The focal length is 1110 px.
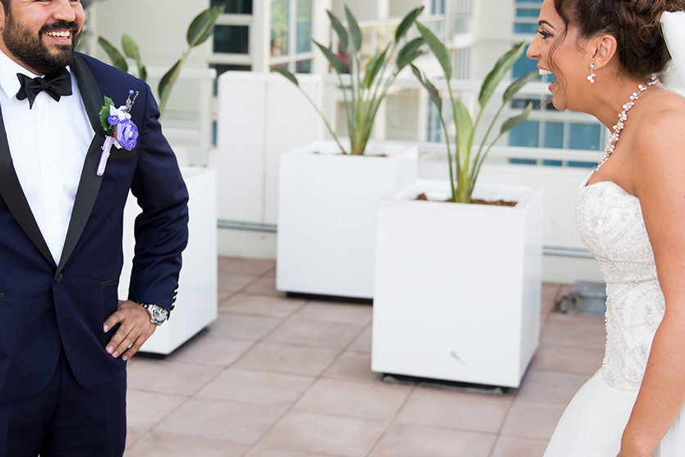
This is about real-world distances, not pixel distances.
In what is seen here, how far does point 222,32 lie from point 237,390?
1155 centimetres

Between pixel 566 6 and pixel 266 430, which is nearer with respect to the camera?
pixel 566 6

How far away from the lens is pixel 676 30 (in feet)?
6.85

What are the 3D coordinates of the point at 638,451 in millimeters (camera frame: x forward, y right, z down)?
(2053, 549, 413)

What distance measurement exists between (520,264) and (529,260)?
20 cm

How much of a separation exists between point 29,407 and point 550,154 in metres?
5.18

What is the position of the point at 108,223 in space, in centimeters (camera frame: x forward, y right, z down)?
(254, -54, -1)

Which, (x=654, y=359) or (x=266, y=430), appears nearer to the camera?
(x=654, y=359)

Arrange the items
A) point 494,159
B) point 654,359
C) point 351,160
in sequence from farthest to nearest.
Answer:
point 494,159
point 351,160
point 654,359

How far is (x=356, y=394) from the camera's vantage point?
5318 mm

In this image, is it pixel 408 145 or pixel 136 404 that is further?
pixel 408 145

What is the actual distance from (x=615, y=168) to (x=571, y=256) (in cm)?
536

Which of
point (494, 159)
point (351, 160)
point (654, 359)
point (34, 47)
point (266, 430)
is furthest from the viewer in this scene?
point (494, 159)

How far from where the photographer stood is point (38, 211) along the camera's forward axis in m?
2.45

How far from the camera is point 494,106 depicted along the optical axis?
1831 cm

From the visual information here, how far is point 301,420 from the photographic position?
495cm

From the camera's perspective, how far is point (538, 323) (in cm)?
593

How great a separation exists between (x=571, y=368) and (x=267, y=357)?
159 cm

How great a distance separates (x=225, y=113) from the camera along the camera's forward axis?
26.1 feet

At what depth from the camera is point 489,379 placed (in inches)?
210

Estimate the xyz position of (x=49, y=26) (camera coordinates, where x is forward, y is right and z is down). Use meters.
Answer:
(2.40, -0.64, -0.44)

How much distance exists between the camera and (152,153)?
8.91 feet

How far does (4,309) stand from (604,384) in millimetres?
1299
